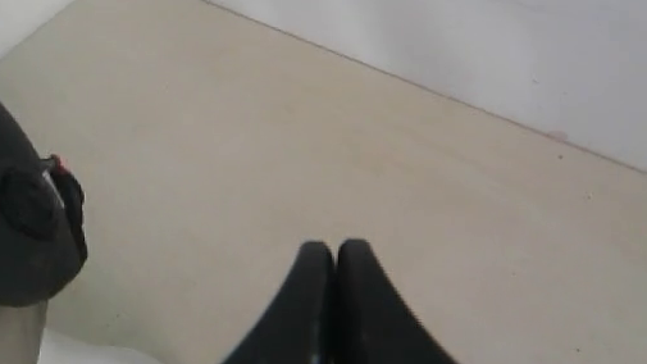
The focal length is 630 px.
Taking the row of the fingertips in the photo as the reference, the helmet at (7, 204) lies above it.
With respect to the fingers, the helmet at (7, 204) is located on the left.
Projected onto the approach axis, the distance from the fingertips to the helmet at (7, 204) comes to 0.140 metres.
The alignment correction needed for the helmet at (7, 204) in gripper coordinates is 0.139 metres to the left and 0.056 metres down.
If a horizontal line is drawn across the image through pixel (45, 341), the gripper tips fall above it.
